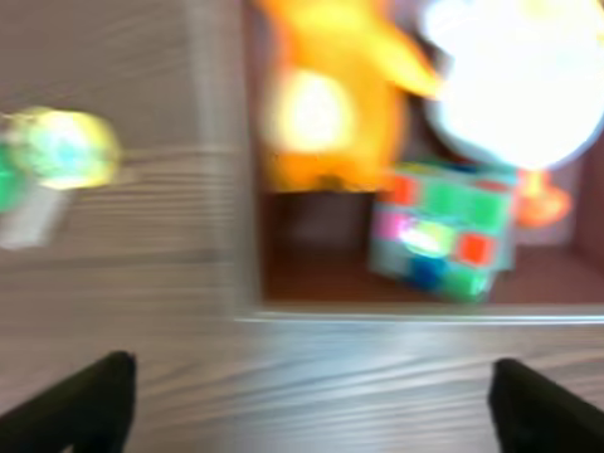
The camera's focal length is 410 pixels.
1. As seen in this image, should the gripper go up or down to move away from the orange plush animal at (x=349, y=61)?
Down.
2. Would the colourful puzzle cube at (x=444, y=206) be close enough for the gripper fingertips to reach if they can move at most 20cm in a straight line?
Yes.
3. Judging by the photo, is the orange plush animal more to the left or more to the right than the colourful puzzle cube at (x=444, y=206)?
Left.
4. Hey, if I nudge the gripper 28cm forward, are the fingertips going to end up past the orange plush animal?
Yes.
